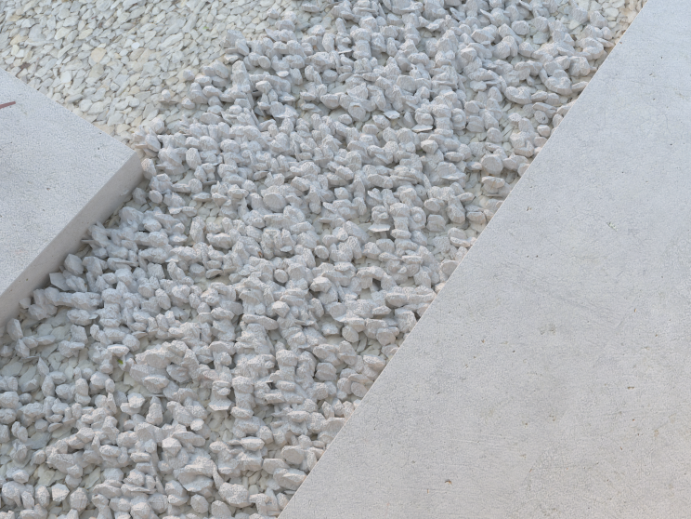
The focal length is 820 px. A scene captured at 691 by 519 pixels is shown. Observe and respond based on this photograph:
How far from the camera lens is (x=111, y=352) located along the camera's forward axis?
1930 mm

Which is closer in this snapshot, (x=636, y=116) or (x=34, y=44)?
(x=636, y=116)

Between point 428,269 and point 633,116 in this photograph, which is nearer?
point 428,269

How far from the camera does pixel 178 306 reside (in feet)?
6.66

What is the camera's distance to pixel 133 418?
187cm

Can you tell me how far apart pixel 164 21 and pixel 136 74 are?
20 centimetres

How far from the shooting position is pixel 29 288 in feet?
6.56

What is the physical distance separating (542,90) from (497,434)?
3.39 feet

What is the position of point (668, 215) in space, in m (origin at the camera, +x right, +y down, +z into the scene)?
(0.82, -0.11, 2.10)

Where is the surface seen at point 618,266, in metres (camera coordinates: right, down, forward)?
(0.67, 0.02, 2.03)

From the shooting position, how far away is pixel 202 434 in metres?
1.87

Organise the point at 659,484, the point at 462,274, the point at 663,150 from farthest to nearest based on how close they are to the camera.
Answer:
1. the point at 663,150
2. the point at 462,274
3. the point at 659,484

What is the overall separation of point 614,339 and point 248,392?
874 millimetres

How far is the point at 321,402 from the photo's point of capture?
6.29 ft

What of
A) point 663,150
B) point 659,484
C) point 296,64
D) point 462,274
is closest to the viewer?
point 659,484

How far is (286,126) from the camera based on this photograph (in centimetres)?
225

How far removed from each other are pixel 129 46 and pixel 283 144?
583 mm

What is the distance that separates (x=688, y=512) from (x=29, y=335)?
1584mm

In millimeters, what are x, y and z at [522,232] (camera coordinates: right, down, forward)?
(444, -67, 2077)

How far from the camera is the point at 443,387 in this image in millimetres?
1881

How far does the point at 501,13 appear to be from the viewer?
2.45 meters

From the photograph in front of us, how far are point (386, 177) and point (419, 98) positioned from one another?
279 millimetres

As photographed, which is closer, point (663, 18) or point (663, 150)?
point (663, 150)
